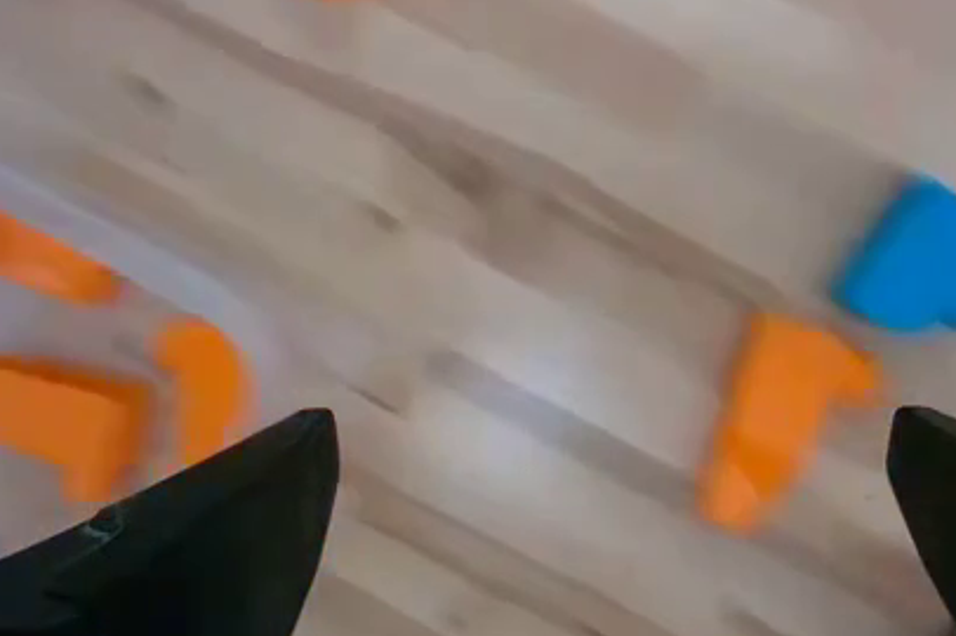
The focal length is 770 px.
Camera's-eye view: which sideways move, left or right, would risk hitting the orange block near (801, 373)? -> right
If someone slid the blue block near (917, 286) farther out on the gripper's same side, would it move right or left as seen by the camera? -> right
